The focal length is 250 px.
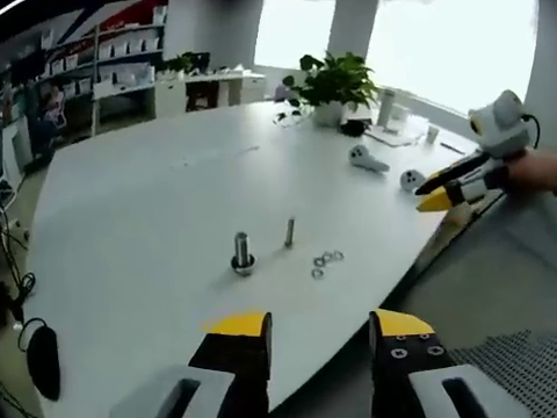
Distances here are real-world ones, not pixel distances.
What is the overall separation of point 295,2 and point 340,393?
14.606 feet

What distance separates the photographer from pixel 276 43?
351.8 cm

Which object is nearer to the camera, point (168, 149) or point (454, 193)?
point (454, 193)

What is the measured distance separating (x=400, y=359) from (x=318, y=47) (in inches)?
150.12

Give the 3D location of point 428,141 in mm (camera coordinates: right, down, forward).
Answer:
(816, -379, 1134)

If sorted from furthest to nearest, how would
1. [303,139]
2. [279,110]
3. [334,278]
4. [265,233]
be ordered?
[279,110]
[303,139]
[265,233]
[334,278]

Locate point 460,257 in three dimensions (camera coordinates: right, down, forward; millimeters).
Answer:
(261, 73, 283)

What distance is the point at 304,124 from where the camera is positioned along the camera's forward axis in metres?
1.064

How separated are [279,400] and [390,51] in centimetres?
299.9

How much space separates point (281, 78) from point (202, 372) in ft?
14.079

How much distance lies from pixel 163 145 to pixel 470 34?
2.764m

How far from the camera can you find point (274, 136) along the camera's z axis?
0.897 metres

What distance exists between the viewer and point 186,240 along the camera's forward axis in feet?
1.366

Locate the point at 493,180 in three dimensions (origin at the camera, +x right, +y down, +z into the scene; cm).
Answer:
(26.3, -3.5, 21.6)

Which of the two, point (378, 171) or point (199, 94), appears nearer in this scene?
point (378, 171)

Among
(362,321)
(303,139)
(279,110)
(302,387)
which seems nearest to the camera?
(302,387)

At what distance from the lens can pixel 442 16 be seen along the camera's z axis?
1.511 meters

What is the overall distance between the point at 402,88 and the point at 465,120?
0.793 m

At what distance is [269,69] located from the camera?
382.6cm

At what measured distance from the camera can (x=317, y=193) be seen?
574mm

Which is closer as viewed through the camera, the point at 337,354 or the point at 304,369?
the point at 304,369

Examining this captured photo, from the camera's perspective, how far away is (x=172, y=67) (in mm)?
2871

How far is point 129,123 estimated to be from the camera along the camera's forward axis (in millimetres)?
3585
